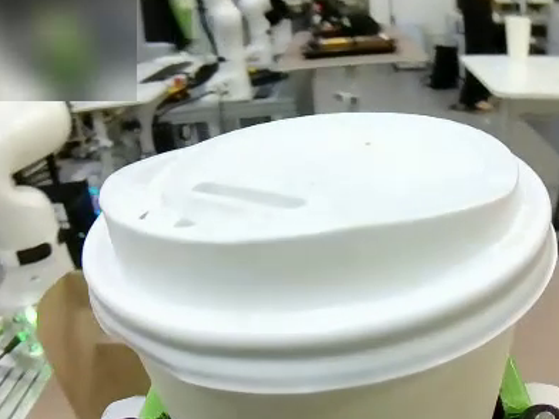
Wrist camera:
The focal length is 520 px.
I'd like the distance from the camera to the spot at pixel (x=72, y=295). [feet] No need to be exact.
1 foot.
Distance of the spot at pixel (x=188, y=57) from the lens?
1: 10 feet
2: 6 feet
1
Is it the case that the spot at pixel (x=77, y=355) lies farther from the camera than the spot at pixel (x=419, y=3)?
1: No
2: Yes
1
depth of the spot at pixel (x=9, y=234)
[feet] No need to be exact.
2 feet.
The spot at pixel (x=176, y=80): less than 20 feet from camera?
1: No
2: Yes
2
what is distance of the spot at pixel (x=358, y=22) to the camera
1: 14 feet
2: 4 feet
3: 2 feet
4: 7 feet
4
